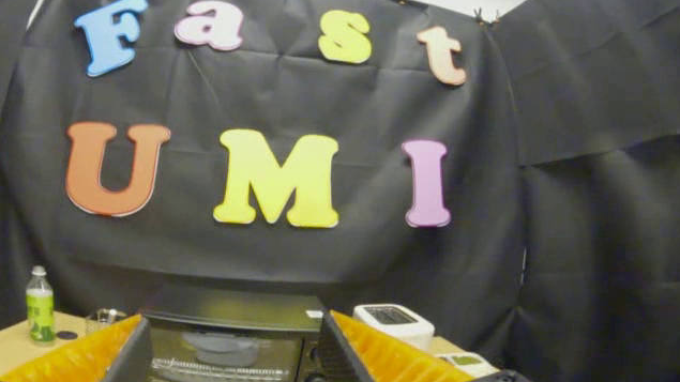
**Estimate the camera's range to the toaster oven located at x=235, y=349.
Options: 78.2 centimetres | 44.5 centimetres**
44.5 centimetres

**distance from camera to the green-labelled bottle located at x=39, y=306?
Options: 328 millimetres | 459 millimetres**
459 millimetres

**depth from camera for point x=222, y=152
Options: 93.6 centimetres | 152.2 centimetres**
93.6 centimetres

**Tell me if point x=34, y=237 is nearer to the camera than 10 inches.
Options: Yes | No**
No

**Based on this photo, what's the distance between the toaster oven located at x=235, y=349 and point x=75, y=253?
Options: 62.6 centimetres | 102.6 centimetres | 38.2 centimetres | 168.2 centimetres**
62.6 centimetres

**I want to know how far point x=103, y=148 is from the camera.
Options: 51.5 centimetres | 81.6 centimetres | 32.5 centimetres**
81.6 centimetres

